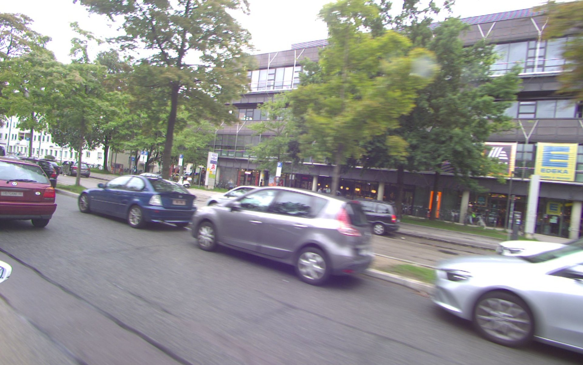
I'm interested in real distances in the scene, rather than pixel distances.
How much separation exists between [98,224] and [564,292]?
30.8ft

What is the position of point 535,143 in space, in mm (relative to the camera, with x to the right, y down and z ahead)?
(20488, -3830, 25259)

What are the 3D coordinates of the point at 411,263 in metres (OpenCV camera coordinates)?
(3.12, 1.82, 7.83)

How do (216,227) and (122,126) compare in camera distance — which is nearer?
(216,227)

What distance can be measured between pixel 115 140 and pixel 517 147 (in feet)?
144

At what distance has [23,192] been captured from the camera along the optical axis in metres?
5.45

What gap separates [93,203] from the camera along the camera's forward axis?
9.20 meters

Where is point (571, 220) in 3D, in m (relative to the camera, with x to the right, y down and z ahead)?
(23.28, 2.36, 25.05)

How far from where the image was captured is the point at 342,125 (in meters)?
7.65

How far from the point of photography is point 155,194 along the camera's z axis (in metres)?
7.96

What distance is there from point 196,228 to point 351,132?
437 cm

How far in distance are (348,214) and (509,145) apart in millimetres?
27239

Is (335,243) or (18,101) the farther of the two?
(18,101)

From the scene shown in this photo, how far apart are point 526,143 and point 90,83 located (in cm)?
3176

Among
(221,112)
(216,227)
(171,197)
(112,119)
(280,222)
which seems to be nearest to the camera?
(280,222)

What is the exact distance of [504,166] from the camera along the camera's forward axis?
20777 mm

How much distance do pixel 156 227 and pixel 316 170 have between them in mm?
27471

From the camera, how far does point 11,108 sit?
18.9 metres

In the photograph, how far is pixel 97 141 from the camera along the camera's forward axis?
39.3 meters

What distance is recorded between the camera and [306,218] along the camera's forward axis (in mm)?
5506

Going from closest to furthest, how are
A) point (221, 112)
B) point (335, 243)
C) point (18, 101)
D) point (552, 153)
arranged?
1. point (335, 243)
2. point (221, 112)
3. point (18, 101)
4. point (552, 153)

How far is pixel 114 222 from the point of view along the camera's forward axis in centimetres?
848
